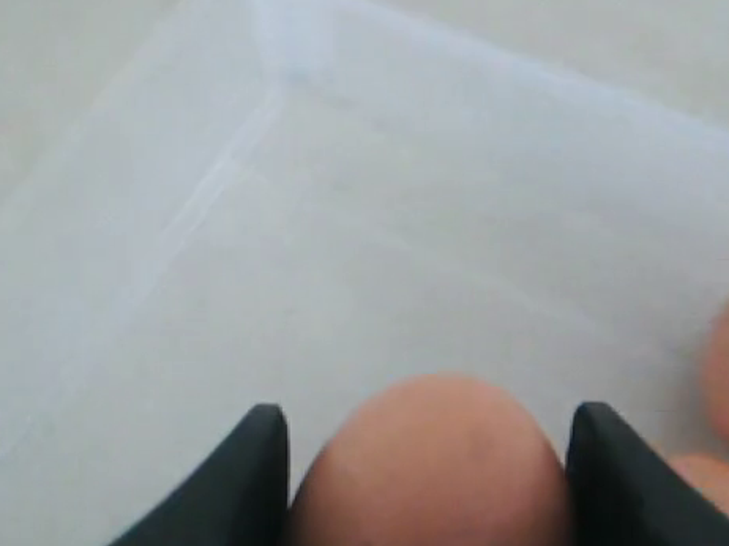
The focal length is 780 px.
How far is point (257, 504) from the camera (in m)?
0.098
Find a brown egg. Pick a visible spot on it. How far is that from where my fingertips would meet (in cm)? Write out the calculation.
Where the fingertips would meet: at (431, 458), depth ~ 12.0 cm
Brown egg: at (428, 542), depth ~ 8.8 cm
Ahead = object depth - fingertip depth = 8.8 - 12.0 = -3.2 cm
Right of the fingertips ~ 0.0 cm
Down from the fingertips ~ 0.1 cm
Distance = sqrt(ahead**2 + right**2 + down**2) = sqrt((-3.2)**2 + 0.0**2 + 0.1**2) = 3.2 cm
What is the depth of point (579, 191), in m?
0.276
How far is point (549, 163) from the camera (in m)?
0.283
